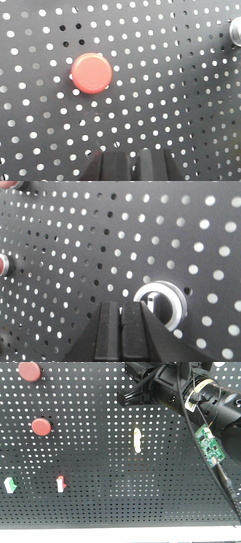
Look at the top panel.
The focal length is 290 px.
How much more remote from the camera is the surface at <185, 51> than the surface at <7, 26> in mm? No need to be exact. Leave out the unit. 68
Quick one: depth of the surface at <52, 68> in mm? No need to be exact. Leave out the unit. 285
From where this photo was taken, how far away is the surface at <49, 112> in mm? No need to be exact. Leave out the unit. 285
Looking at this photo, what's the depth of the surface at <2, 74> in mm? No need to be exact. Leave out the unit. 270
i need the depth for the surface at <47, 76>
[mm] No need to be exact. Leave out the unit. 284
